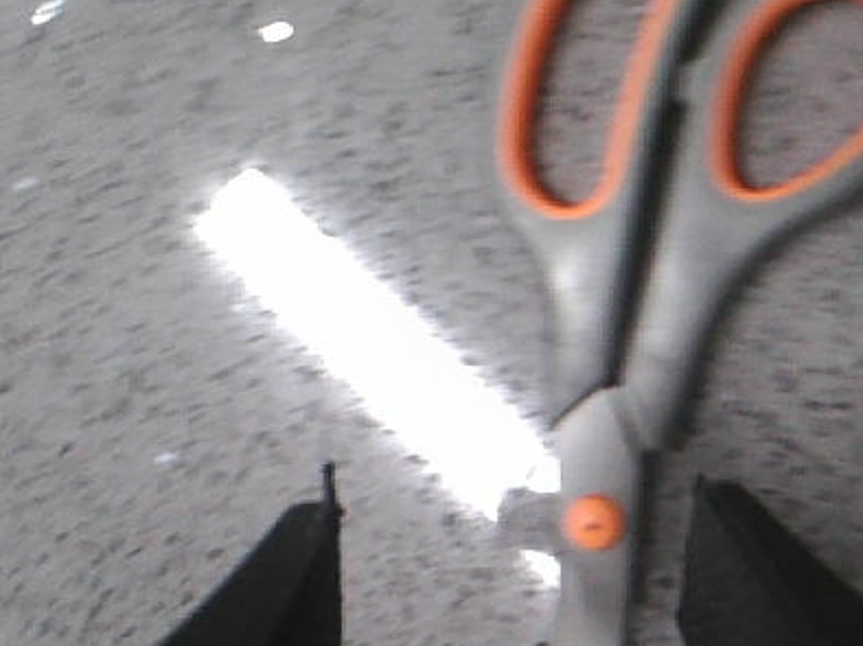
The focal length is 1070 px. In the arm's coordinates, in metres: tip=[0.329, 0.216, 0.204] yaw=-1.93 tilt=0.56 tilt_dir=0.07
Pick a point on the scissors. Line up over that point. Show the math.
Scissors: pixel (642, 259)
Going straight down, the gripper lands at: (630, 516)
Error right in the image ~ 0.004 m
Error up in the image ~ 0.045 m
Image right, in the arm's axes = (cos(yaw), sin(yaw)) = (cos(-1.93), sin(-1.93)) = (-0.352, -0.936)
Image up, in the arm's axes = (-sin(yaw), cos(yaw)) = (0.936, -0.352)
Move = error right * image right + error up * image up = 0.004 * (-0.352, -0.936) + 0.045 * (0.936, -0.352) = (0.041, -0.020) m
Target = tip + move = (0.329, 0.216) + (0.041, -0.020) = (0.370, 0.196) m
Distance to move = sqrt(0.041**2 + (-0.020)**2) = 0.046 m
Lined up before moving (within 0.02 m)? 0.046 >= 0.02, so no
